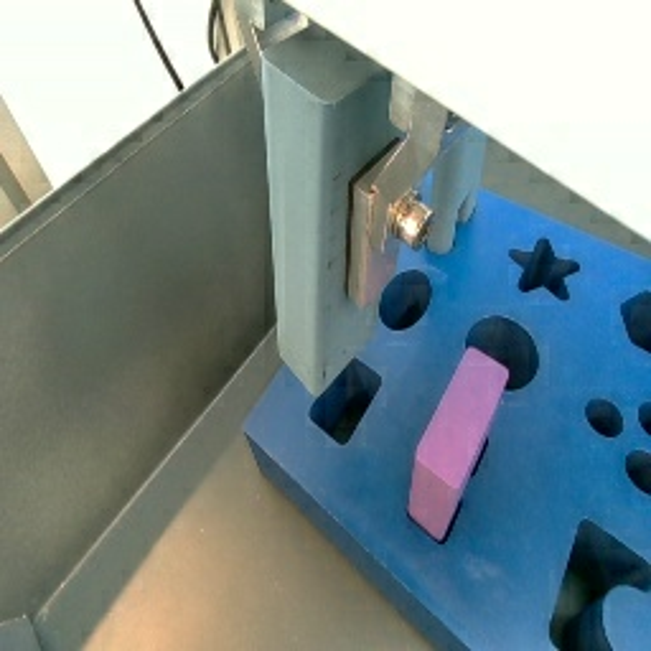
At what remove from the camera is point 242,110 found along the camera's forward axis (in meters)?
0.283

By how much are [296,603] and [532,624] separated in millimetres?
127

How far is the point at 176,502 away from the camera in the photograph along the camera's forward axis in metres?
0.275

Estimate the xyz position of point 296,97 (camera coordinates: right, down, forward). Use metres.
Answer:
(-0.005, -0.041, 0.096)

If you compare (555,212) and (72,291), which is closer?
(72,291)

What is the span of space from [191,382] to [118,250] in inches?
3.54

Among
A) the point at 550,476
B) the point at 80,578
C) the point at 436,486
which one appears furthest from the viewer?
the point at 80,578

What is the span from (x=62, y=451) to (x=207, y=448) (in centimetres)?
9.1

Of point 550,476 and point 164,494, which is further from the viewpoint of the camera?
point 164,494

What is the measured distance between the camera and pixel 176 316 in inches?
10.95

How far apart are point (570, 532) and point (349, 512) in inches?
4.25

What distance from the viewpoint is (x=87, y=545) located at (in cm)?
26.3

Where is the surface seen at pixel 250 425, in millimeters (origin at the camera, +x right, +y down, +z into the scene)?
(-41, 46, 241)

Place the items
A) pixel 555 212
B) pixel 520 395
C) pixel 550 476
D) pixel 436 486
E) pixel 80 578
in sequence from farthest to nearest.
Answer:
pixel 555 212
pixel 80 578
pixel 520 395
pixel 550 476
pixel 436 486

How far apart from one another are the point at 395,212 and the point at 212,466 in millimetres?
224

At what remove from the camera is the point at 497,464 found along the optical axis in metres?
0.212

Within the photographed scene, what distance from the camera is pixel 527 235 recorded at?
28.9cm

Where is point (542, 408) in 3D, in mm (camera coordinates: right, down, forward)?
(128, 35, 223)

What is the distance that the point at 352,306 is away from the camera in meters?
0.148

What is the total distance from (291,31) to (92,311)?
19.2 centimetres

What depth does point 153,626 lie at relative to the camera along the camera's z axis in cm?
23.9

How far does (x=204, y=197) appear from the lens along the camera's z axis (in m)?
0.277

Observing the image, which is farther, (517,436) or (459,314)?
(459,314)
